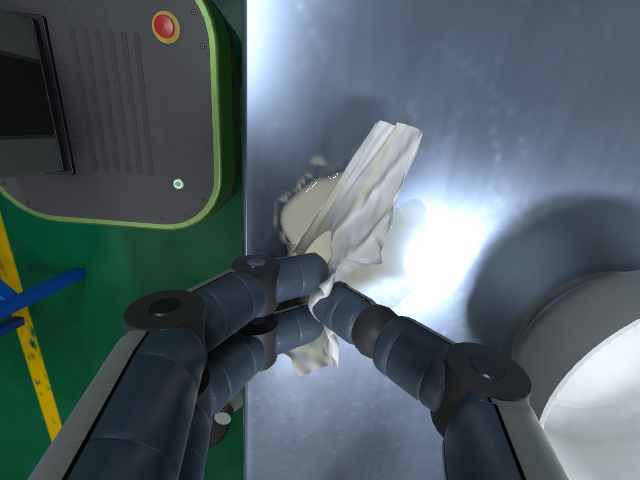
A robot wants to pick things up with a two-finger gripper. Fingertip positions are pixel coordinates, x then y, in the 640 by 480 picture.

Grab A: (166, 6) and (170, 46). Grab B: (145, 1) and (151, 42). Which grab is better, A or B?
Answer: A

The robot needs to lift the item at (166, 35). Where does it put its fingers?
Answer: [[158, 43], [171, 9]]

